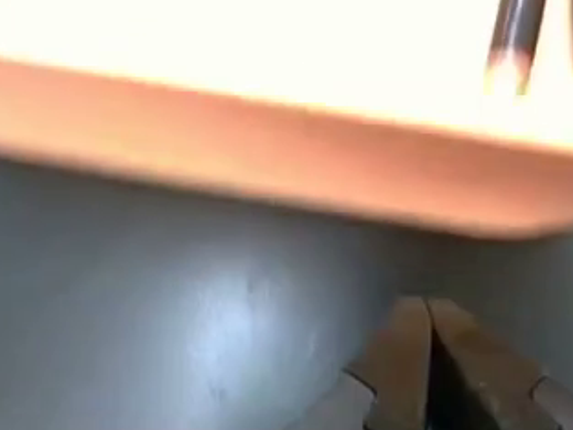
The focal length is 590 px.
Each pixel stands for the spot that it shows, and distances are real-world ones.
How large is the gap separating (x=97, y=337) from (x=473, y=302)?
106mm

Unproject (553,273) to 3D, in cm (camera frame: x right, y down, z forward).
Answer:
(7.7, 1.7, 16.1)

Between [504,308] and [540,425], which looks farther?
[504,308]

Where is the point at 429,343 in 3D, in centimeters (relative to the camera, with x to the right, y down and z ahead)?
(2.1, 1.8, 8.3)

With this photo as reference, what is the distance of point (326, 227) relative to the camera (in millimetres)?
173

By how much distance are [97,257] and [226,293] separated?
39 mm

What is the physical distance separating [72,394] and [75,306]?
0.02m

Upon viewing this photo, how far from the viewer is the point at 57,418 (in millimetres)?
171

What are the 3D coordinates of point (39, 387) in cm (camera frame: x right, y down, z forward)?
(-6.8, 4.8, 17.4)

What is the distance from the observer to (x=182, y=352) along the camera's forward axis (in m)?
0.17

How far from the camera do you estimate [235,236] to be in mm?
176

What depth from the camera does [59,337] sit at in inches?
6.94

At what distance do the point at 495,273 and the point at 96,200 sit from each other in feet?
0.39

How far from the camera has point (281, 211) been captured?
0.18 metres

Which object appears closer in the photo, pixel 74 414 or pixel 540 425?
pixel 540 425

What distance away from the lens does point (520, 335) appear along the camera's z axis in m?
0.16

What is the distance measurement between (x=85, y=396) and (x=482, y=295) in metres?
0.11

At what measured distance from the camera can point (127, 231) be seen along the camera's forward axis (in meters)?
0.18

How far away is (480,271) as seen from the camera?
16.4 cm

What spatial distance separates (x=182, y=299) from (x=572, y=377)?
0.11 m
